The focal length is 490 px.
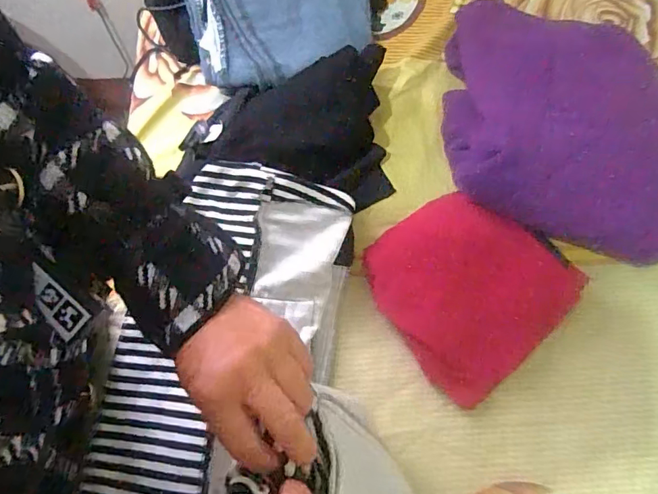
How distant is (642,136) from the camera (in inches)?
20.92

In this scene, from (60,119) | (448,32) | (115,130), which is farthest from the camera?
(448,32)

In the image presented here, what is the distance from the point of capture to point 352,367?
1.779 feet

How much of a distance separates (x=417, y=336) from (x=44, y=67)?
0.426 m

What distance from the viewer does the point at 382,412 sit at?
529mm

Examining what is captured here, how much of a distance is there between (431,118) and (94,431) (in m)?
0.511

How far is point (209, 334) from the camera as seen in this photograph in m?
0.288

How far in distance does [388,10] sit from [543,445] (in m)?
0.578

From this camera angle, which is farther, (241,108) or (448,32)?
(448,32)

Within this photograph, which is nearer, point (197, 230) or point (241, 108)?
point (197, 230)

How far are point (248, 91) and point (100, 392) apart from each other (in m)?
0.372

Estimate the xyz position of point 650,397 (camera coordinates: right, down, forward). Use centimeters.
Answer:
(33.6, 15.3, 55.1)

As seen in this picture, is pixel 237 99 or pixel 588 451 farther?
pixel 237 99

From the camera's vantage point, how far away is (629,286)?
0.584 meters

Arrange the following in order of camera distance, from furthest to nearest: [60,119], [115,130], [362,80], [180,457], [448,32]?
1. [448,32]
2. [362,80]
3. [180,457]
4. [115,130]
5. [60,119]

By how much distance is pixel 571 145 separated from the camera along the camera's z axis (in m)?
0.531

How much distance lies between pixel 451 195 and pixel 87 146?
408 mm

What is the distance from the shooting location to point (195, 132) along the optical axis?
0.574 metres

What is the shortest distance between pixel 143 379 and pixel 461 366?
1.062ft

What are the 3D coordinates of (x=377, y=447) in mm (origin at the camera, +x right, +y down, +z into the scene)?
(38, 157, 418)

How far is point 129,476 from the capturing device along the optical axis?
1.582 ft

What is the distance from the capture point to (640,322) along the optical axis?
572 mm

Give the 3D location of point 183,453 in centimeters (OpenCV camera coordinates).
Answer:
(-13.8, 19.0, 48.5)
